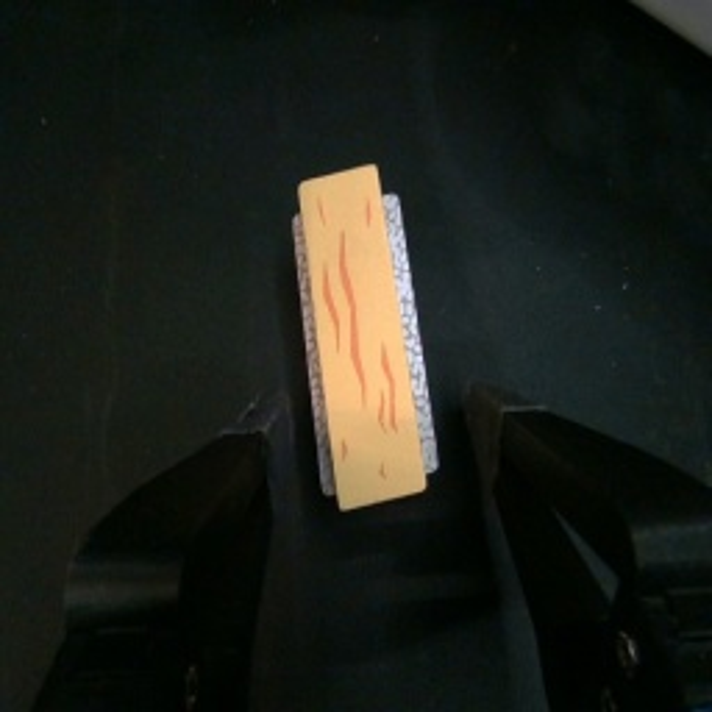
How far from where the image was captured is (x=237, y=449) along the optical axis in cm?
10.4

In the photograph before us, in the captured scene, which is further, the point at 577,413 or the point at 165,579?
the point at 577,413

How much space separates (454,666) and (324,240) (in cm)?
10.5

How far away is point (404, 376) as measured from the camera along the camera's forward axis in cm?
12.2

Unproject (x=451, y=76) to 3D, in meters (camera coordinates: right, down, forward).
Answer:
(0.037, -0.083, 0.173)

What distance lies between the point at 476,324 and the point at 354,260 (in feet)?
0.17

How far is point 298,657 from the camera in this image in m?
0.13

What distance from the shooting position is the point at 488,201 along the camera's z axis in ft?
0.54

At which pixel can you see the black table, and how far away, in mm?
[140,168], 164 mm

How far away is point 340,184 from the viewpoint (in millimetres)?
129

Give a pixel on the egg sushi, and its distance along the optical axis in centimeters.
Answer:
(365, 335), 12.3 centimeters

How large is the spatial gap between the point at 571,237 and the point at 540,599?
10.1cm

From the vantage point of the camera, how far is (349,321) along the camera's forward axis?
0.405 ft

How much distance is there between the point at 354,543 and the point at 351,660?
0.03m

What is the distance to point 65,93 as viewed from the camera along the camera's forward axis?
0.557 ft

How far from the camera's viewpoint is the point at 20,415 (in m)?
0.15

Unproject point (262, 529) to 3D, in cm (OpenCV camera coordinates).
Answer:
(-2.6, 3.5, 11.7)

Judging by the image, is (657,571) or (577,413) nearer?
(657,571)

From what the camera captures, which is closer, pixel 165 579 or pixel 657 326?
pixel 165 579
